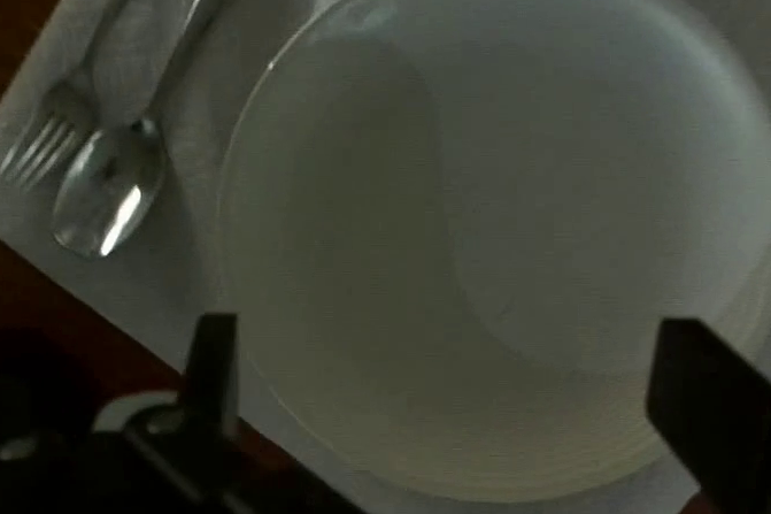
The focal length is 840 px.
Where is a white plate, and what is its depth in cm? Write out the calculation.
Position in the image: (504, 174)
Edges: (307, 429), (693, 10)
Apparent size = √((693 − 307)² + (429 − 10)²) = 570 px
Physical size ≈ 22.8 cm
Depth = focal length × physical size ÷ apparent size = 840 × 22.8 ÷ 570 = 33.6 cm
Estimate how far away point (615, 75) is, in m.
0.328
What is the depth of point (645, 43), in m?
0.324
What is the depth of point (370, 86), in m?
0.350
